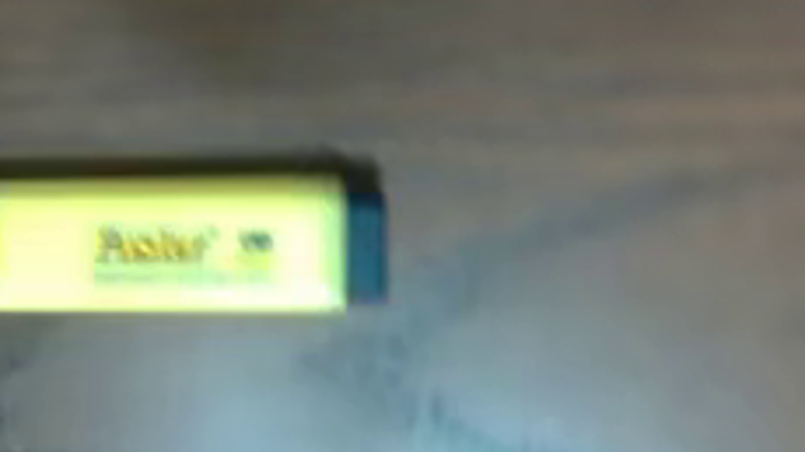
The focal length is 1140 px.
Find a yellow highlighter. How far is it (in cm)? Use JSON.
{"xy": [71, 243], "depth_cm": 21.3}
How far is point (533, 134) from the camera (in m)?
0.227
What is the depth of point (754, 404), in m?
0.244
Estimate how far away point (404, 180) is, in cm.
22.7
